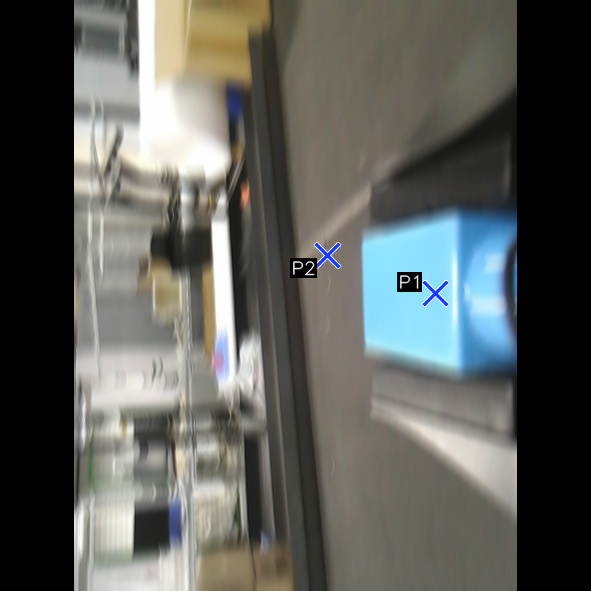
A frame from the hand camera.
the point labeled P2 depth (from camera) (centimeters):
99.4
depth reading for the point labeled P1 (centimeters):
8.8
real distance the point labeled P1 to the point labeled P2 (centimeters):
91.4
